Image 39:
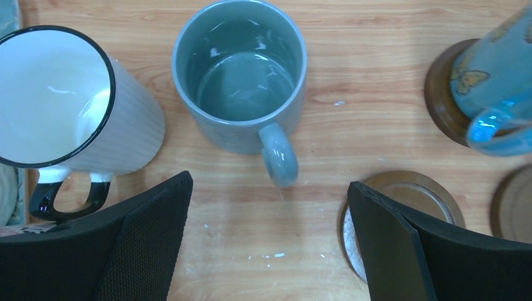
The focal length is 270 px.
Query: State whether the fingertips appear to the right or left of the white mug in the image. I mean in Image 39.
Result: right
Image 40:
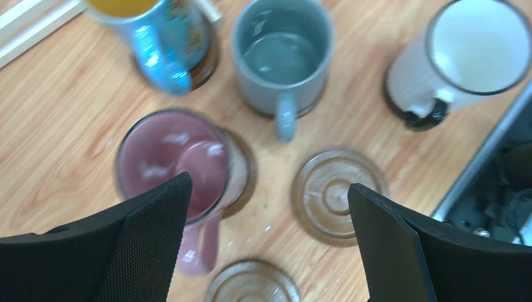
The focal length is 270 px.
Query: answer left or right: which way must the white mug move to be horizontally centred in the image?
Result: left
